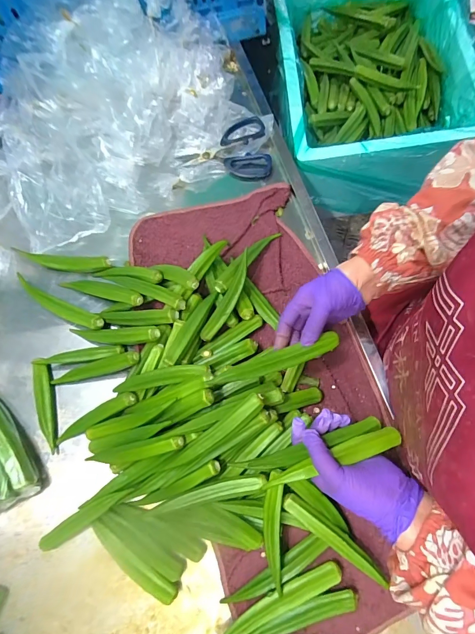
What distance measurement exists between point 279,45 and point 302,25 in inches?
8.26

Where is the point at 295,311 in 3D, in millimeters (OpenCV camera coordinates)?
(72, -2, 399)

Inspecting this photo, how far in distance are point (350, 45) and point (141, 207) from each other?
1.991 feet

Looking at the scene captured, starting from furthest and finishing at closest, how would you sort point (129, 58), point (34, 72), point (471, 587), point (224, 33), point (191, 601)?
point (224, 33), point (129, 58), point (34, 72), point (191, 601), point (471, 587)

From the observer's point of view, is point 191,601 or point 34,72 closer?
point 191,601

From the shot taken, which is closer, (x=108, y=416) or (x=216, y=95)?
(x=108, y=416)

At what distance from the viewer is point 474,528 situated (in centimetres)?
17.8

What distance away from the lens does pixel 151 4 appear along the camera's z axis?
0.59m

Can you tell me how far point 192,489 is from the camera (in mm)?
401

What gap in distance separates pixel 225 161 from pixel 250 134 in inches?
2.75

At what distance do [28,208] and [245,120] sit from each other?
370mm

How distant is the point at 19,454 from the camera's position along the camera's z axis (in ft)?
1.50

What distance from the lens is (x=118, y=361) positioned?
48.9 centimetres

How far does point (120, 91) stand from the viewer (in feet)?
1.91

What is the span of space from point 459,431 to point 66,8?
745 mm

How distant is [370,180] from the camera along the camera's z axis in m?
0.67

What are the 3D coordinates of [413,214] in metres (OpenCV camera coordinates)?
(0.188, -0.104, 0.351)

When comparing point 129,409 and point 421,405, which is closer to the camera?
point 421,405

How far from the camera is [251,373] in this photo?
1.240ft

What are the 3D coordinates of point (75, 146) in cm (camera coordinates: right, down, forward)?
(-23.8, -25.1, 60.3)

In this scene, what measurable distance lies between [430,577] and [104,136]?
686 mm

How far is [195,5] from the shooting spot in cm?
64.5

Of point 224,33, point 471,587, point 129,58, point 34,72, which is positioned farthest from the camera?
point 224,33
